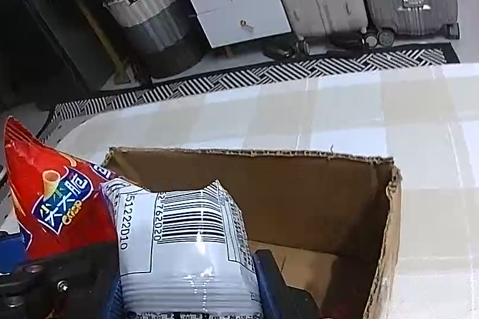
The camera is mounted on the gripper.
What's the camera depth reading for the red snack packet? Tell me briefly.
13.8 cm.
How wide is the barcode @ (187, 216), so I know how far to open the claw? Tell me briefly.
Something like 2.1 cm.
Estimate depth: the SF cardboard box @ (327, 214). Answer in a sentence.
It's 20.6 cm away.
